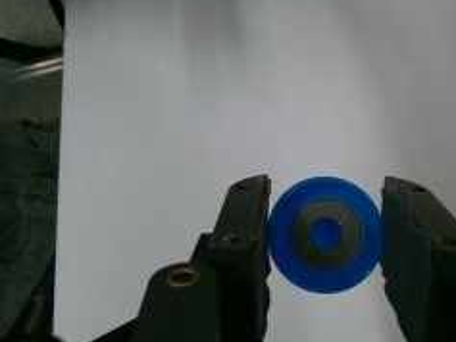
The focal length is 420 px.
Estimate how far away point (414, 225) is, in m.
0.078
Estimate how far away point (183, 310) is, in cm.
6.1
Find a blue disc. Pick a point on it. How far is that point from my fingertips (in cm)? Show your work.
Where the fingertips would meet: pixel (316, 210), depth: about 11.2 cm
Blue disc: pixel (322, 202), depth: about 8.9 cm
Ahead = object depth - fingertip depth = 8.9 - 11.2 = -2.3 cm
Right of the fingertips: about -0.1 cm
Down from the fingertips: about -0.3 cm
Total distance = sqrt(ahead^2 + right^2 + down^2) = sqrt((-2.3)^2 + (-0.1)^2 + (-0.3)^2) = 2.3 cm
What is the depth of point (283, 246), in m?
0.088
